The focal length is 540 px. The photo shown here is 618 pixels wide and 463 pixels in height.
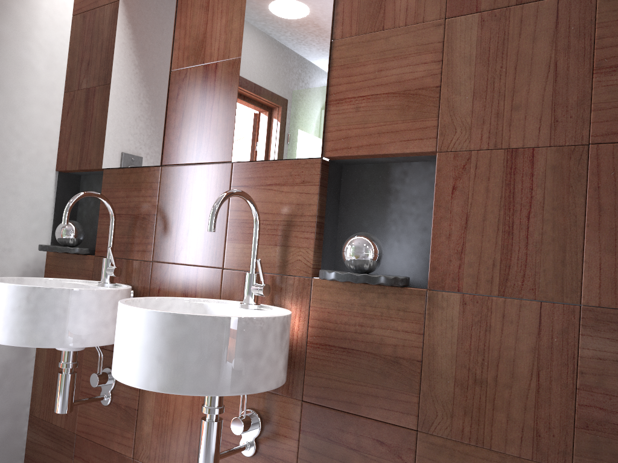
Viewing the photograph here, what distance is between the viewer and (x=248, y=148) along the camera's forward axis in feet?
5.11

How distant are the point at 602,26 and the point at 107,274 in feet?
5.07

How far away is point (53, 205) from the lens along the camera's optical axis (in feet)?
6.97

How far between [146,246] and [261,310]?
0.57 metres

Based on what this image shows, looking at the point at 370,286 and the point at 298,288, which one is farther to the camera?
the point at 298,288

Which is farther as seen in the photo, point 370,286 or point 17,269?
point 17,269

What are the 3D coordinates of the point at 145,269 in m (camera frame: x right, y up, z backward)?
(-0.54, -0.12, -1.77)

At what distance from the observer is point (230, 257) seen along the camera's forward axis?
5.14 ft

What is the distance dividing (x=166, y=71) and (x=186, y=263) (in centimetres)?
66

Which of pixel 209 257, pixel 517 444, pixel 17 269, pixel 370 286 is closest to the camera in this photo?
pixel 517 444

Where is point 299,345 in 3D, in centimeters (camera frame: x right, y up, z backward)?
(-3, -30, -140)

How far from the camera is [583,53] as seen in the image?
42.6 inches

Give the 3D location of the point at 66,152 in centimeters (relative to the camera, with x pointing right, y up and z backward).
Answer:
(-95, 31, -210)

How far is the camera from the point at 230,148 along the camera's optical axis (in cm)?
160

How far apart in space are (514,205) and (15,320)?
1.31 metres

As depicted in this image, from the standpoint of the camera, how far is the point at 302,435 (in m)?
1.37

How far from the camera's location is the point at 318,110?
1431 millimetres

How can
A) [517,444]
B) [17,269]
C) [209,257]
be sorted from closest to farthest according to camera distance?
[517,444] < [209,257] < [17,269]

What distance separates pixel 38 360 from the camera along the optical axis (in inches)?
81.5

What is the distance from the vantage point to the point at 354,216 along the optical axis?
148 centimetres

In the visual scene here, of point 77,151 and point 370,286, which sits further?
point 77,151

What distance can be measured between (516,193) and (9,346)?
1.86 meters

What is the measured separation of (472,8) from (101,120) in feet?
4.52
